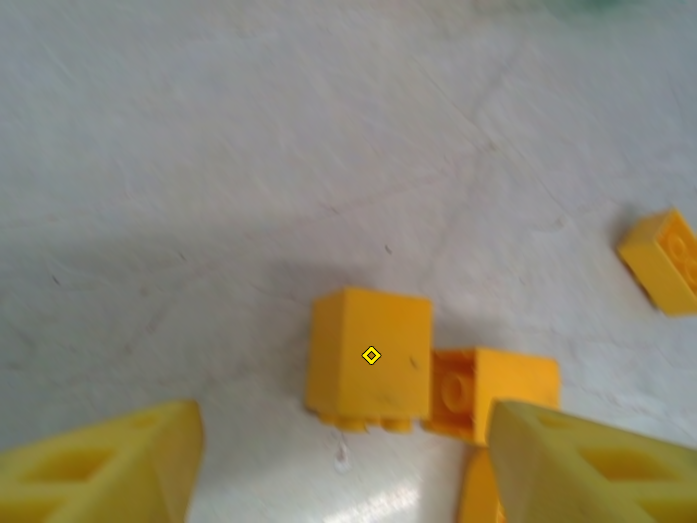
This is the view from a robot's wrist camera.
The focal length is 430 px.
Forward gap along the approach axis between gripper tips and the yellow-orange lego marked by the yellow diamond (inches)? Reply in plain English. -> The gripper's remaining advance to be level with the yellow-orange lego marked by the yellow diamond is 1.5 inches.
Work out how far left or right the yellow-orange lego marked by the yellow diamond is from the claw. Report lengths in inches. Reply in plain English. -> The lateral shift required before the jaws line up with the yellow-orange lego marked by the yellow diamond is 0.3 inches to the right.
